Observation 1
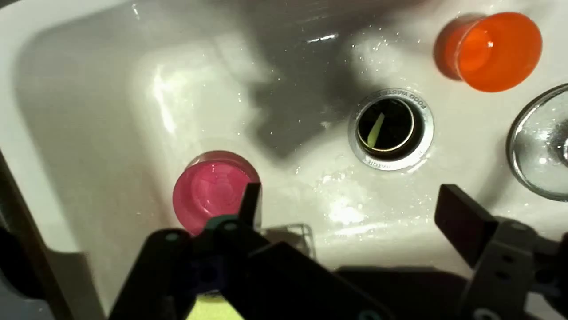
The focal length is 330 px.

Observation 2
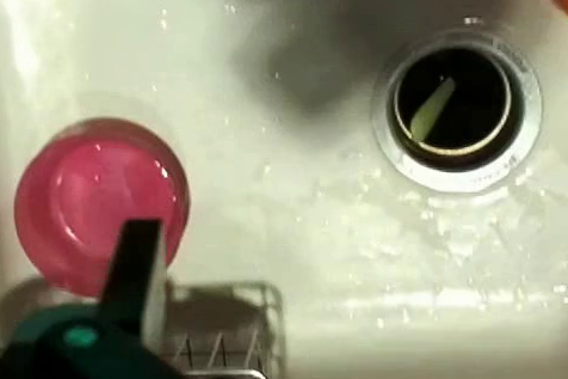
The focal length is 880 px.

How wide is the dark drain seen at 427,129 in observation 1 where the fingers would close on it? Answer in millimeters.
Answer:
Around 113 millimeters
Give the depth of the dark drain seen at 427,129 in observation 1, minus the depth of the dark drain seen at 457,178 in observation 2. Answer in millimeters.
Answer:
-171 millimeters
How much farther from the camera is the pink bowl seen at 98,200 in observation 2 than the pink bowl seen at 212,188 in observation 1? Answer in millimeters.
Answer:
164 millimeters
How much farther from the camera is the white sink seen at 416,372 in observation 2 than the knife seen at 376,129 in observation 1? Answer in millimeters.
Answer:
174 millimeters
